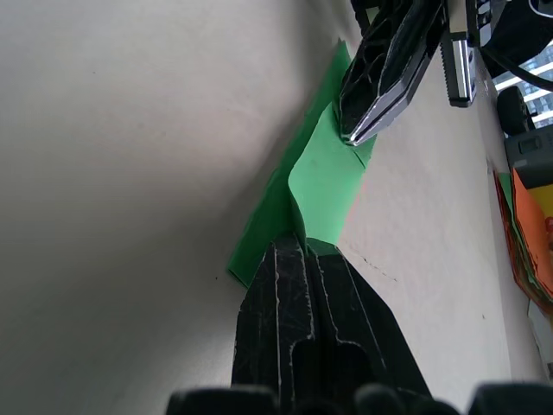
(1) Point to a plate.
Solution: No plate in view, so I can't say.
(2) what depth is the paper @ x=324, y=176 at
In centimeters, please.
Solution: 12.5 cm.
